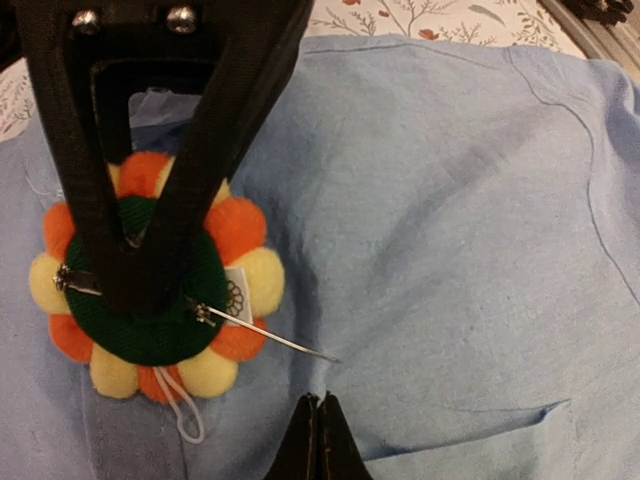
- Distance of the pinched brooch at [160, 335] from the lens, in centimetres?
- 7.6 centimeters.
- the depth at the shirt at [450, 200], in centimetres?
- 11.7 centimeters.
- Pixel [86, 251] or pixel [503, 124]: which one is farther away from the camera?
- Pixel [503, 124].
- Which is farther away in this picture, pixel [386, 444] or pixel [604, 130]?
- Pixel [604, 130].
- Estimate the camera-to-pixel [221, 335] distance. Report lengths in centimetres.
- 8.1 centimeters.
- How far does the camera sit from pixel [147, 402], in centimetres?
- 9.3 centimeters.
